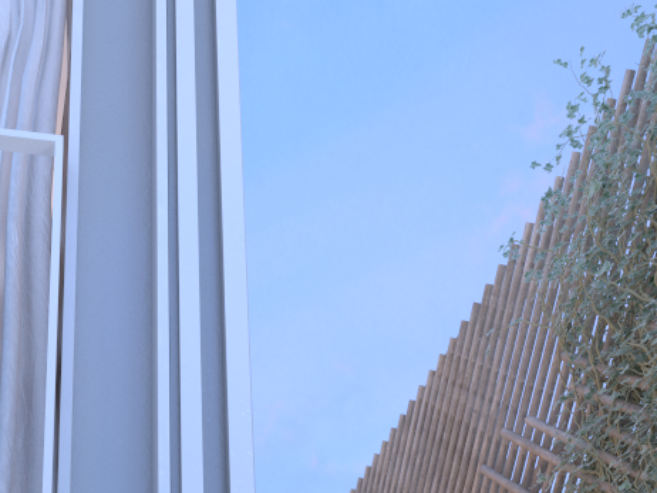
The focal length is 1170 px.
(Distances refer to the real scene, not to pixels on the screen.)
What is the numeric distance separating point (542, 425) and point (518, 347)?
0.51 m

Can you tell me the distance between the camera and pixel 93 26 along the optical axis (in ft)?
4.50

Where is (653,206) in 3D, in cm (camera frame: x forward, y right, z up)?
(366, 93, 9)

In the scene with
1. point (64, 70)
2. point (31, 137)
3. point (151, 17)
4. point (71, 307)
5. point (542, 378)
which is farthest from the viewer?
point (542, 378)

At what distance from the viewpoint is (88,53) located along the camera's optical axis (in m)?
1.34

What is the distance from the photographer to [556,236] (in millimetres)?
4382

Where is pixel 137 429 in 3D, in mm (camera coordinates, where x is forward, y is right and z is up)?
(1054, -170, -154)

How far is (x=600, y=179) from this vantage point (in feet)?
12.5

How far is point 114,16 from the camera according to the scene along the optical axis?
4.56ft

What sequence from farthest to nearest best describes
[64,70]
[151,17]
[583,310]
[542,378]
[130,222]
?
[542,378], [583,310], [64,70], [151,17], [130,222]

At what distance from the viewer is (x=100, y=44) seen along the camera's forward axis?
4.45 ft

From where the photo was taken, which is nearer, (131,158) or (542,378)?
(131,158)

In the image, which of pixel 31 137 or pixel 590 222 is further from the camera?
pixel 590 222

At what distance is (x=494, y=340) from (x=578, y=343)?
73cm

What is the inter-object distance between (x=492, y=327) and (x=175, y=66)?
3.55 meters

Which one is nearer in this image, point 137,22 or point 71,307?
point 71,307

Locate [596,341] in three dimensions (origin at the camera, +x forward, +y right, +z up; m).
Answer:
(3.74, 0.82, -0.28)

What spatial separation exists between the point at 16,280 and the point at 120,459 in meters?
0.24

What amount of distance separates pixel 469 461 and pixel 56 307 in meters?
3.78

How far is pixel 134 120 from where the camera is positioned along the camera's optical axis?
1.30 m

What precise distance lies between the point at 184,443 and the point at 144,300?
214 millimetres

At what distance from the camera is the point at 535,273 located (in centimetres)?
446

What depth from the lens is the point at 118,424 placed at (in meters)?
1.05
